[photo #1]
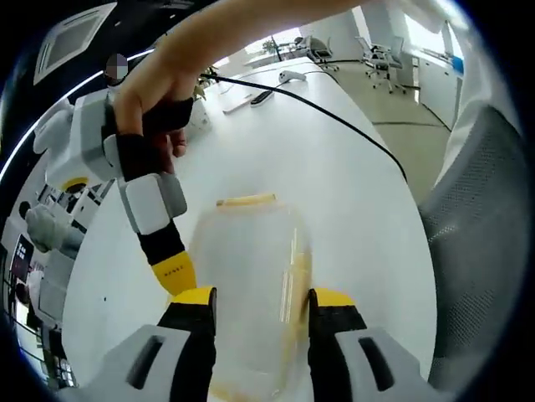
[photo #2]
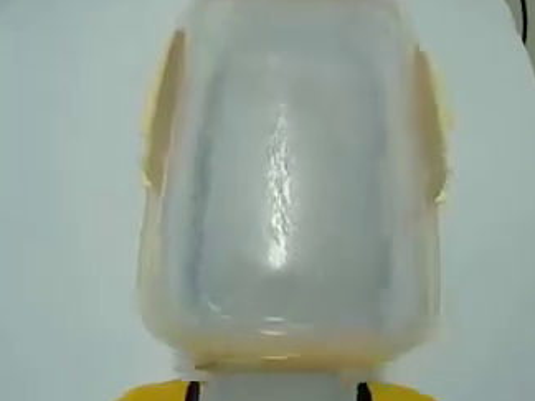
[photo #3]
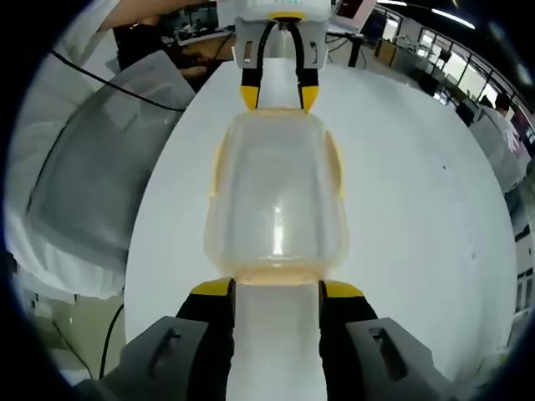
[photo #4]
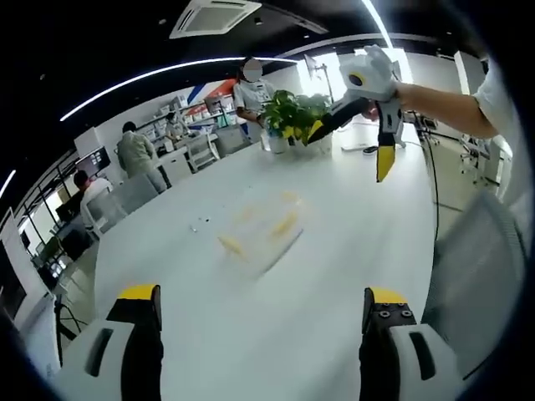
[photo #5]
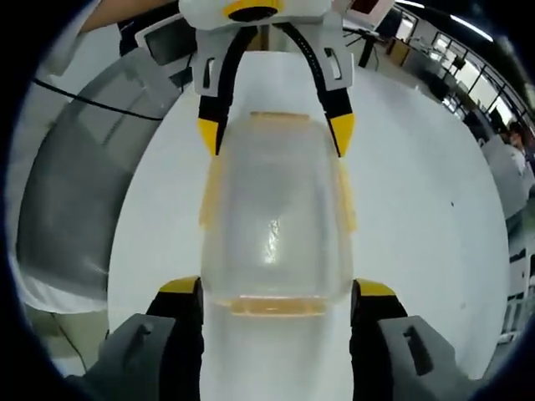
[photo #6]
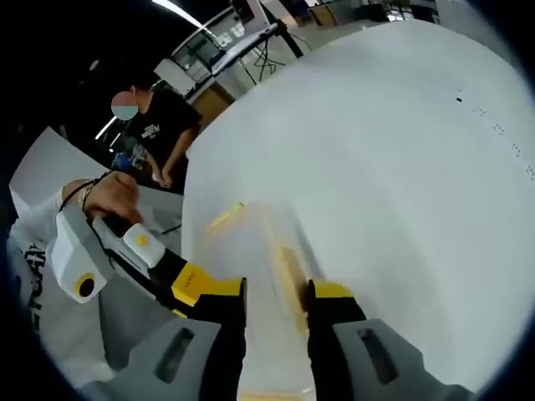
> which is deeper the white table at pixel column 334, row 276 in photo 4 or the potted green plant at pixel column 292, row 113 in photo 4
the potted green plant
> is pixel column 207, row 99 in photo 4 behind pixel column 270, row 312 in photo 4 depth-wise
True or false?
true
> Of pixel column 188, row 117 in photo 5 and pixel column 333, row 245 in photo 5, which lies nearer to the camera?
pixel column 333, row 245 in photo 5
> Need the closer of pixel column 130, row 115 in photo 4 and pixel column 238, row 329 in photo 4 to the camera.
pixel column 238, row 329 in photo 4
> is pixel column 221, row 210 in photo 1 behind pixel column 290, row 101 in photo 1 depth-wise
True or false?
false
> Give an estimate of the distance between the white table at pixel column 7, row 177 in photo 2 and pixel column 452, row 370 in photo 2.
328 millimeters
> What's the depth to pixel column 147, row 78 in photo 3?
224 millimeters
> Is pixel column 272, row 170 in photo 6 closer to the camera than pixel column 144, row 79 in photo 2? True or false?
false
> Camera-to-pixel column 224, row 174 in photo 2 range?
198 millimeters
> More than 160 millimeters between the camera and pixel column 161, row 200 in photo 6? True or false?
true
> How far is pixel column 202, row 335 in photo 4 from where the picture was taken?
225 millimeters
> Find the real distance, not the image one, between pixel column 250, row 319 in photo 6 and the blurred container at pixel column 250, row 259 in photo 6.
83 millimeters
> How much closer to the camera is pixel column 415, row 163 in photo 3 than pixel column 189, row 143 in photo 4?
2658 millimeters
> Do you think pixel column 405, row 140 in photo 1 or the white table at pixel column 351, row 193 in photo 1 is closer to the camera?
the white table at pixel column 351, row 193 in photo 1
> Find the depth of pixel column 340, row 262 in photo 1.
176 millimeters
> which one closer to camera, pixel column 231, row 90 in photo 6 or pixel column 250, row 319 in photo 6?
pixel column 250, row 319 in photo 6
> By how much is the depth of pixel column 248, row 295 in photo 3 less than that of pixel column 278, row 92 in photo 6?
223 millimeters
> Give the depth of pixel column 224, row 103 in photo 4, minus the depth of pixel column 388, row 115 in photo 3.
3901 millimeters
